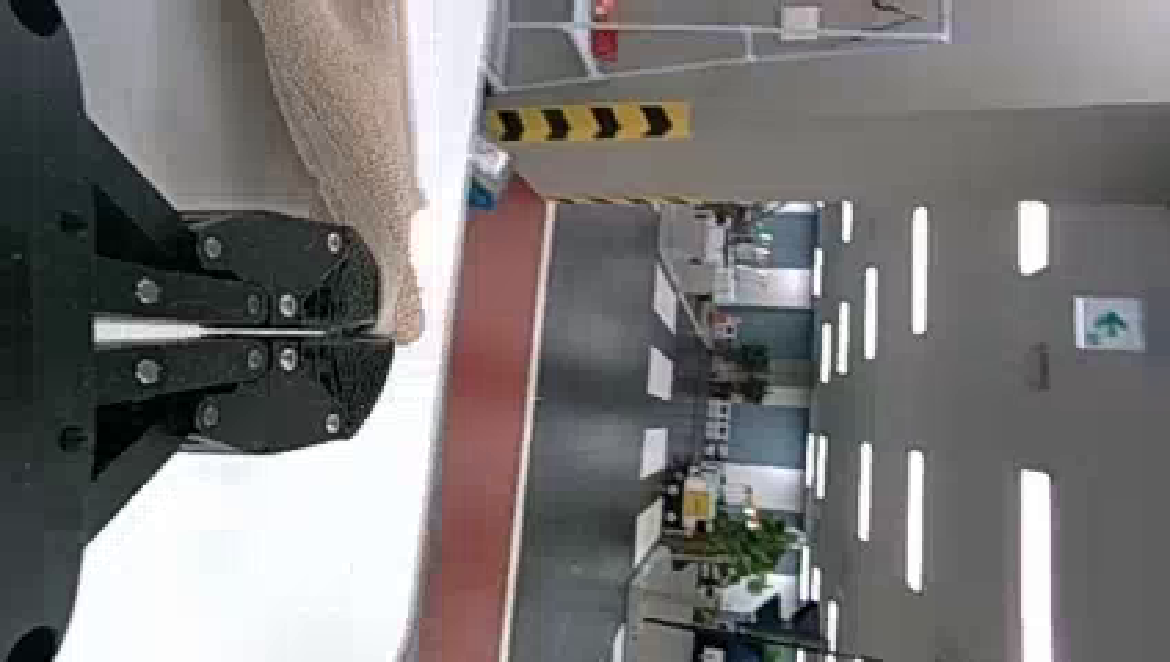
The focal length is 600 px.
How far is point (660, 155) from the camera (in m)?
2.360
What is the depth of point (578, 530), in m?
4.136
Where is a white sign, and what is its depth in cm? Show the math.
Location: (1110, 318)
Edges: (1110, 299), (1110, 348)
Size in pixels = 348 - 299 = 49 px
Real size ≈ 20.9 cm
Distance from the camera = focal length * real size / size in pixels = 600 * 20.9 / 49 = 255.9 cm
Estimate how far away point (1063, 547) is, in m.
3.058
